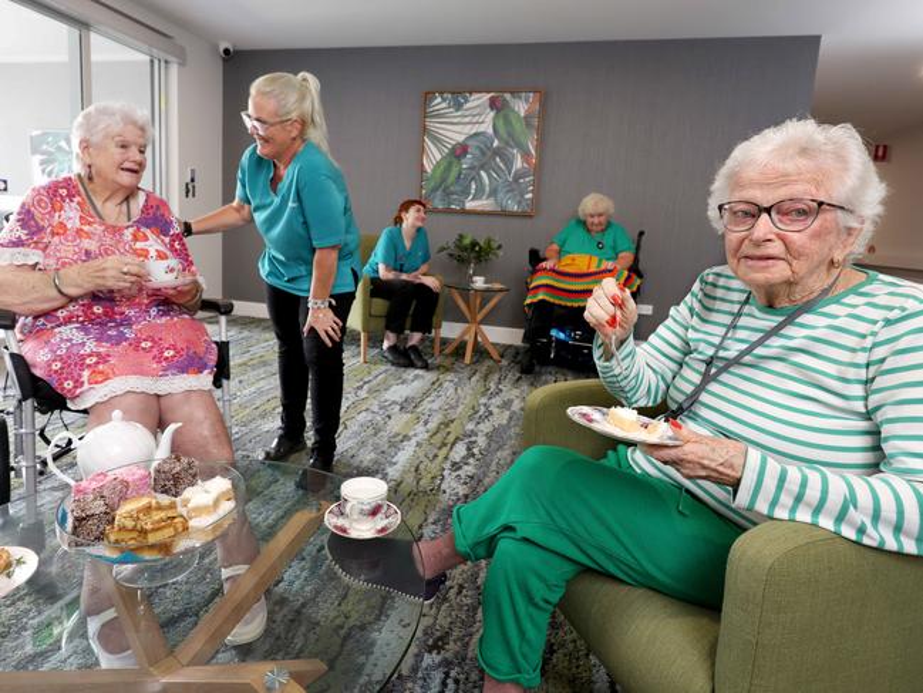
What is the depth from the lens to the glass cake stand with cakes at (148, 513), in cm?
86.6
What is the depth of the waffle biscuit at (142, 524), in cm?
83.5
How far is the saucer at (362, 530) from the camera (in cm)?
105.9
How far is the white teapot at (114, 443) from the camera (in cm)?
102.8
